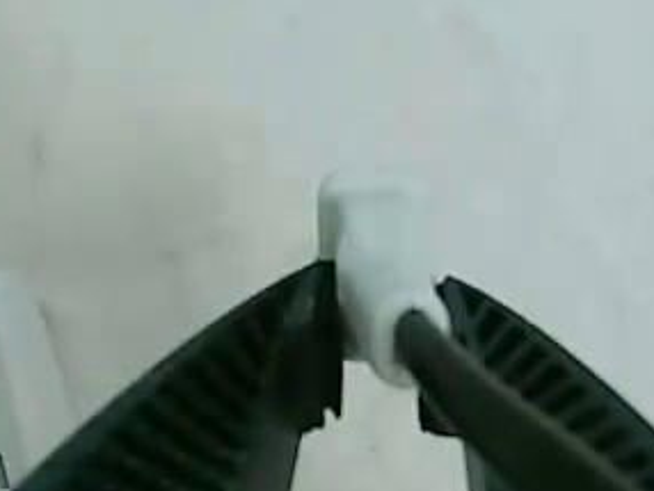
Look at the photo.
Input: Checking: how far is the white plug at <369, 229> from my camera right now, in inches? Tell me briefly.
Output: It's about 5.4 inches away.
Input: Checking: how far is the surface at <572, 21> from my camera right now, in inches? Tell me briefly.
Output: It's about 8.3 inches away.
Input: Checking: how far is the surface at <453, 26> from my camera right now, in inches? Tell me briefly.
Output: It's about 8.5 inches away.
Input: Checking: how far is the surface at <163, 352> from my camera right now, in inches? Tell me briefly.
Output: It's about 8.8 inches away.
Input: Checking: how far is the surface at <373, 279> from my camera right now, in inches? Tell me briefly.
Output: It's about 5.2 inches away.
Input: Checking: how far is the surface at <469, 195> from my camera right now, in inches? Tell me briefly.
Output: It's about 8.4 inches away.
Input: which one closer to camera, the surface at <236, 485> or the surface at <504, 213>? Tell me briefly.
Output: The surface at <236, 485> is nearer the lens.
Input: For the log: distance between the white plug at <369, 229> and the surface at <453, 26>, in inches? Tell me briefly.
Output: They're about 3.7 inches apart.
